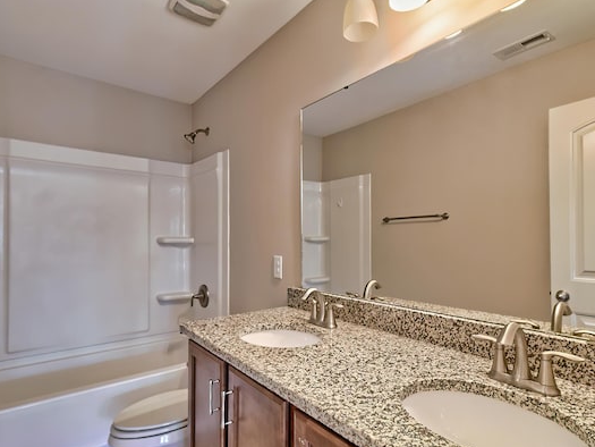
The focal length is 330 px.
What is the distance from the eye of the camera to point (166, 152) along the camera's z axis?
2.88m

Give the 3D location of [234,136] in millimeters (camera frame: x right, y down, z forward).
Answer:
(-422, -587, 2322)

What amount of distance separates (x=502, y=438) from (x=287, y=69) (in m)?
1.81

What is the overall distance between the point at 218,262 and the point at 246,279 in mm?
375

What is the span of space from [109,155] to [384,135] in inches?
82.6

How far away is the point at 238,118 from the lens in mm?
2270

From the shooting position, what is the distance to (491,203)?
1.00 metres

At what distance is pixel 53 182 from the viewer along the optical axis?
7.81 ft

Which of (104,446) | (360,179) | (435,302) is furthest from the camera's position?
(104,446)

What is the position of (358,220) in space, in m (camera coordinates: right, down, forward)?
(0.27, -0.01, 1.45)

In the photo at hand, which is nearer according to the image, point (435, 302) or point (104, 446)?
point (435, 302)

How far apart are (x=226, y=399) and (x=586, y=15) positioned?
1490 mm

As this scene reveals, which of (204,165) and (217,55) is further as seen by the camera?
(204,165)

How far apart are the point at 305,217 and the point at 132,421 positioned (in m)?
1.26

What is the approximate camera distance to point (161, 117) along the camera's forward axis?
2.86m

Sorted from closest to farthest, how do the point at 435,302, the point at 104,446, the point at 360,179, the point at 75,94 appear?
1. the point at 435,302
2. the point at 360,179
3. the point at 104,446
4. the point at 75,94

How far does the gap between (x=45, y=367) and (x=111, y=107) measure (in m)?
1.85

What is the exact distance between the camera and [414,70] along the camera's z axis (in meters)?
1.21

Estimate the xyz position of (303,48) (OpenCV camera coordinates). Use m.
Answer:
(0.04, -0.90, 1.73)

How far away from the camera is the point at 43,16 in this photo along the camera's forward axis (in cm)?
187

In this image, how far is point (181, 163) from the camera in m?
2.92

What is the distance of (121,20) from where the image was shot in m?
1.88
